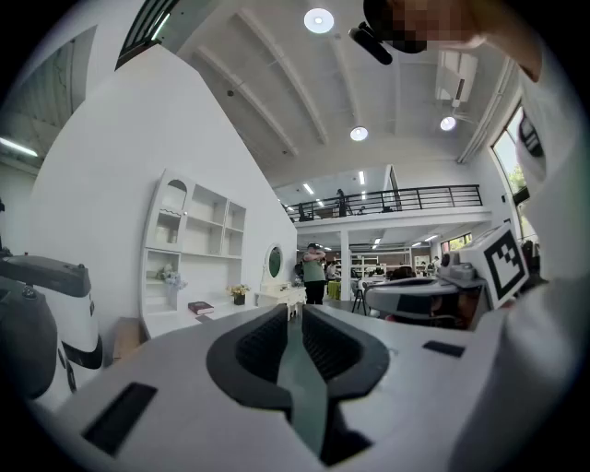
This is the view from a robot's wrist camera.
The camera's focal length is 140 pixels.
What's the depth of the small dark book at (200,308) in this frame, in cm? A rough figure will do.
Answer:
96 centimeters.
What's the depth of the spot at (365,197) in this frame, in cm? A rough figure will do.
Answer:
473 centimeters.
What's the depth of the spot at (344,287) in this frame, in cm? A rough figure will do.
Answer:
432 centimeters.
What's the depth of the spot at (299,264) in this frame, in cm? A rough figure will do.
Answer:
313 centimeters.
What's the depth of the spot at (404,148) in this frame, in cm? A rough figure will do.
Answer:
401 centimeters.
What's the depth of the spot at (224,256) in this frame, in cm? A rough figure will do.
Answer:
132 centimeters.
